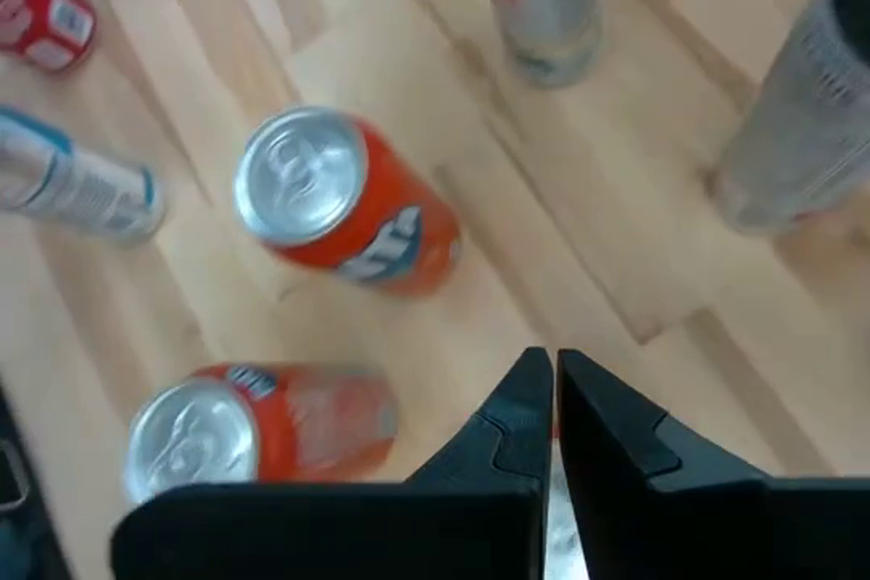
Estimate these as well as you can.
- Give the two-axis move, ignoring depth, that centers the gripper on the red cans at <335, 429>. Measure in metres.
- 0.09 m left and 0.08 m down.
